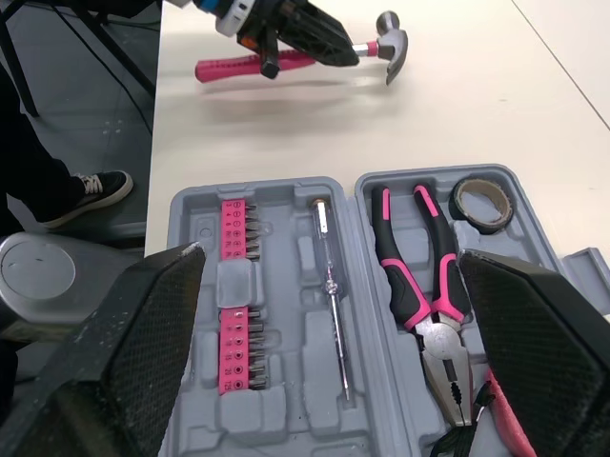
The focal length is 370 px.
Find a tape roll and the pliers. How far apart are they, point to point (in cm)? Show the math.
Tape roll: at (486, 188), depth ≈ 26.7 cm
Pliers: at (435, 323), depth ≈ 21.6 cm
Gap in the image plane ≈ 10.2 cm
Depth gap = 26.7 - 21.6 = 5.1 cm
Distance = √(gap in the image plane² + depth gap²) = √(10.2² + 5.1²) = 11.4 cm
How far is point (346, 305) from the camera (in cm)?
22.2
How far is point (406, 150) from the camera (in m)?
0.30
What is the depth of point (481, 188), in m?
0.27
